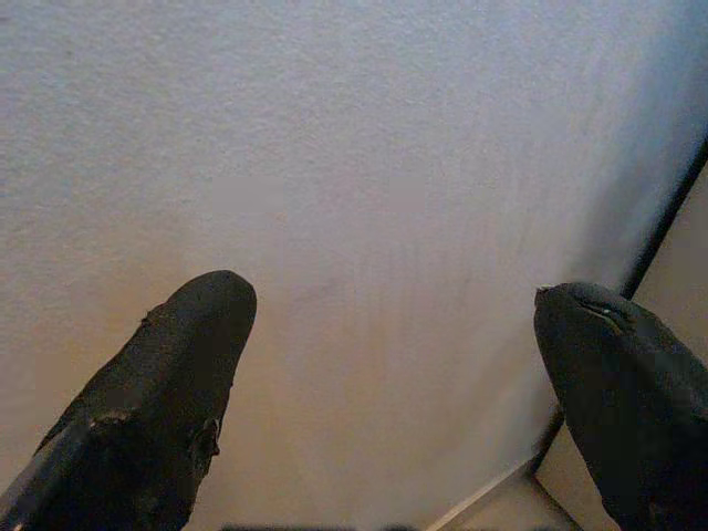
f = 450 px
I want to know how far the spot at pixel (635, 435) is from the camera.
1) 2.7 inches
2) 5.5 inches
1
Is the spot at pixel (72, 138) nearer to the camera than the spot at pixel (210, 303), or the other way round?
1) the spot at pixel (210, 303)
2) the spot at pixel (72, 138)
1
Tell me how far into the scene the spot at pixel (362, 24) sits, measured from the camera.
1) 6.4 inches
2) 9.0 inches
1
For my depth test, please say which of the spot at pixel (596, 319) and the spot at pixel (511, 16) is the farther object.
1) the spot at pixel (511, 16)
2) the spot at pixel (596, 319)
1
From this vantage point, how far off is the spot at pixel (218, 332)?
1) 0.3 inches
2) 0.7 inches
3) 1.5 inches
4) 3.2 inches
4
